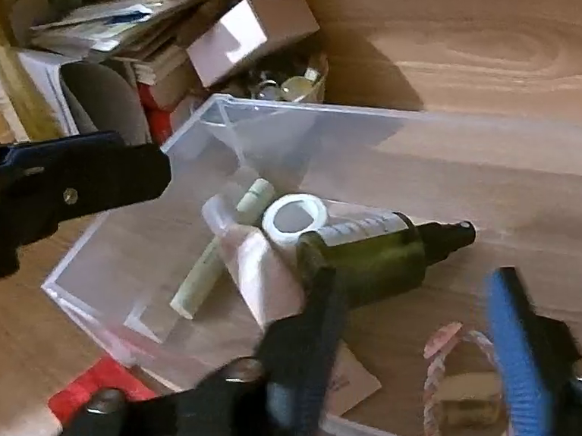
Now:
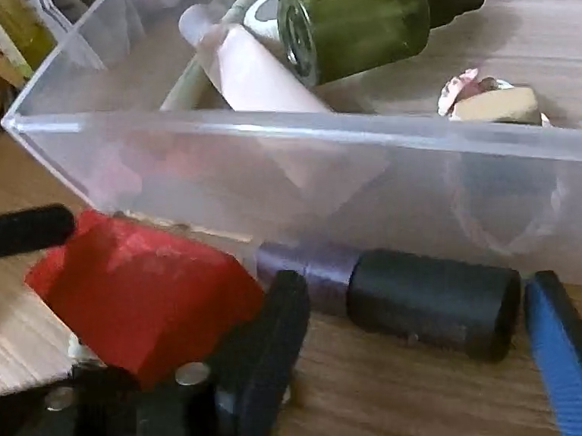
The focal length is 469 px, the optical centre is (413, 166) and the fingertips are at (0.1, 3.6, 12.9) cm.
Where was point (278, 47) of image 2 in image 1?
[292, 262]
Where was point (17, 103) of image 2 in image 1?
[56, 273]
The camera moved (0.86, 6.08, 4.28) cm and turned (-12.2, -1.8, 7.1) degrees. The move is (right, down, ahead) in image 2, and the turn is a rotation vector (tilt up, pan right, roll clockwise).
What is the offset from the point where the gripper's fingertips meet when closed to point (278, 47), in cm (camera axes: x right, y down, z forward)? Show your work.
Same point in image 1: (292, 262)
Lens distortion: too large to triangulate
Estimated depth ≈ 20.6 cm
Right of the camera ≈ -6.2 cm
Down from the camera ≈ -5.5 cm
From the fingertips = (right, down, depth) - fingertips = (-6.2, -5.5, 20.6) - (0.1, 3.6, 12.9) = (-6.3, -9.1, 7.7) cm
Would the fingertips close on that exact spot? no
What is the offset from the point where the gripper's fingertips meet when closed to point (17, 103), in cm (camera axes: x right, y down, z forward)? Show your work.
Same point in image 1: (56, 273)
Lens distortion: too large to triangulate
Estimated depth ≈ 14.7 cm
Right of the camera ≈ -17.1 cm
Down from the camera ≈ -2.7 cm
From the fingertips = (right, down, depth) - fingertips = (-17.1, -2.7, 14.7) - (0.1, 3.6, 12.9) = (-17.2, -6.3, 1.8) cm
Would the fingertips close on that exact spot? no
